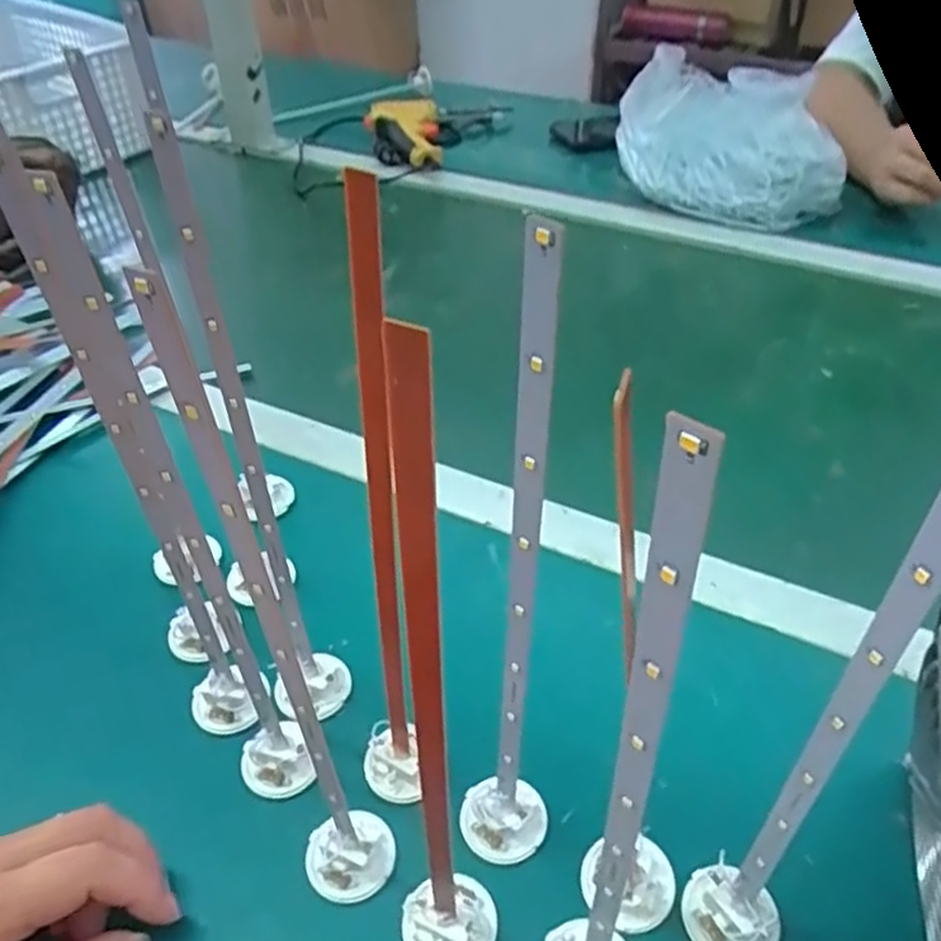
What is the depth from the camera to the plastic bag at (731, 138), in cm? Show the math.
Edge pixels: (619, 118), (846, 165)
True size parallel to the image plane ≈ 23.7 cm
Apparent size = √((846 - 619)² + (165 - 118)²) = 232 px
Focal length ≈ 810 px
Distance = focal length × true size / apparent size = 810 × 23.7 / 232 = 82.7 cm
